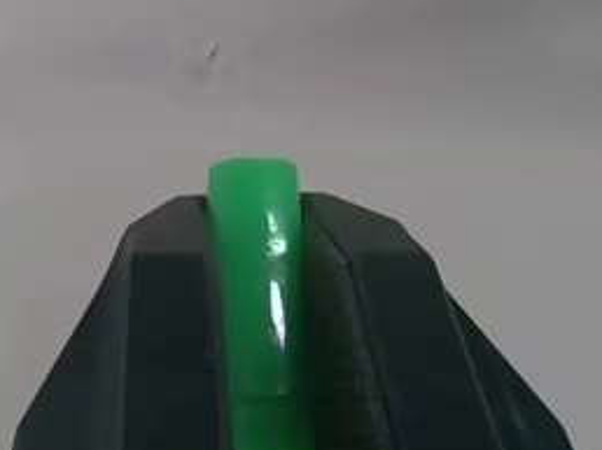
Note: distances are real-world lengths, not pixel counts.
Measured point to point, pixel (x=264, y=311) and pixel (x=318, y=395) are 1 cm apart.
The small bright green cap seen at (x=260, y=292) is at a depth of 9 cm.
As the crow flies, pixel (x=397, y=54) to the small bright green cap seen at (x=260, y=292) is 17 cm.
For pixel (x=264, y=311) versus pixel (x=397, y=54), the deeper object is pixel (x=397, y=54).
Pixel (x=313, y=367) appears at a camera distance of 9 cm.
The camera sees pixel (x=339, y=269) at a depth of 8 cm.
The z-distance from the camera to pixel (x=318, y=395) is 8 cm.
The camera is separated from pixel (x=220, y=197) by 9 cm.
